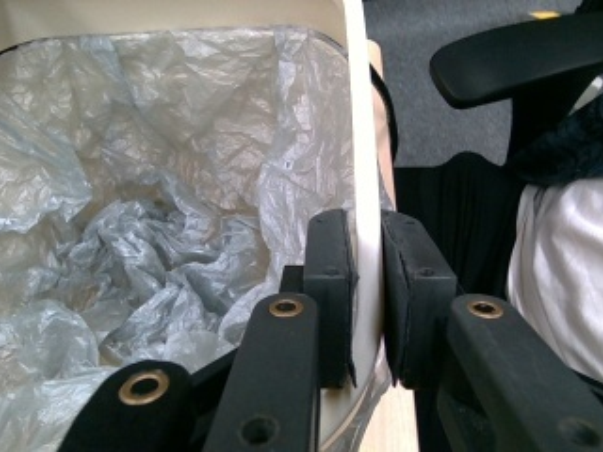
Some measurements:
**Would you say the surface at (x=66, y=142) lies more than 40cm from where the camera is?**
no

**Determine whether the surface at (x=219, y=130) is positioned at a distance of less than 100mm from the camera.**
no

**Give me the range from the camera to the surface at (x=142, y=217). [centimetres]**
Roughly 21cm from the viewpoint.

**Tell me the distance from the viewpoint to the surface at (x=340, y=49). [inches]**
It's 7in away.

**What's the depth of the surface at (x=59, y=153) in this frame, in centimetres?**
That's 21cm.

